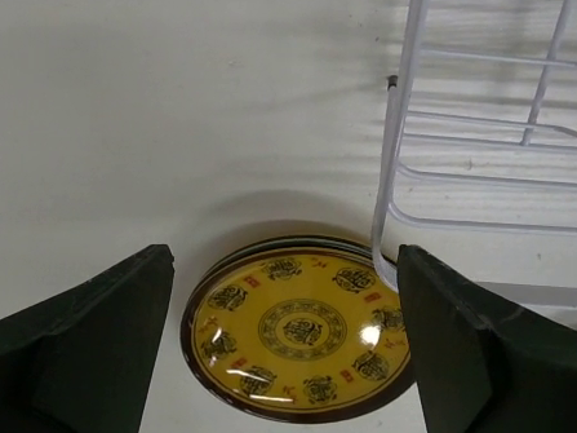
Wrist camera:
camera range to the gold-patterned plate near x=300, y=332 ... 319 millimeters
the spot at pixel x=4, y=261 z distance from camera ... 320 millimeters
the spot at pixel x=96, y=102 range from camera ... 259 millimeters
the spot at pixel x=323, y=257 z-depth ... 281 millimeters
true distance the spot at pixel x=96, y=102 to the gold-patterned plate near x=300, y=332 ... 179 millimeters
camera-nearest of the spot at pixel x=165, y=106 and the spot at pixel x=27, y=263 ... the spot at pixel x=165, y=106
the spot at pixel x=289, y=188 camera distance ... 281 millimeters
